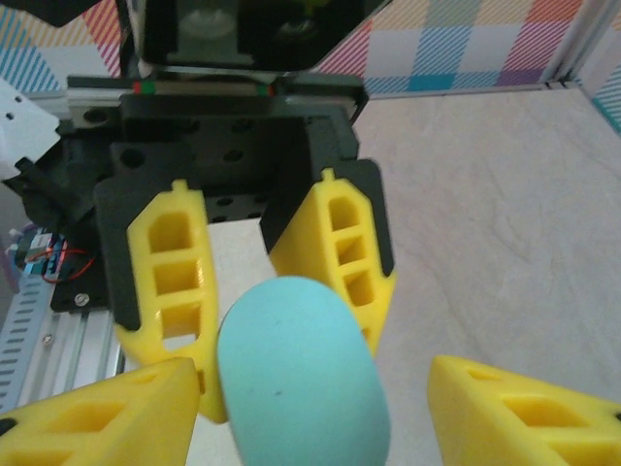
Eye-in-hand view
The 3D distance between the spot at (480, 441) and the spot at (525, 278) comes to 440 millimeters.
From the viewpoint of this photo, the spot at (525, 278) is 444 millimeters away.
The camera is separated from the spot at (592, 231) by 483 millimeters.
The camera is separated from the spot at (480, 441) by 67 millimeters.
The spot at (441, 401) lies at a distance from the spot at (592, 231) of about 522 millimeters.
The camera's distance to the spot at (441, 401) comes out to 86 millimeters.
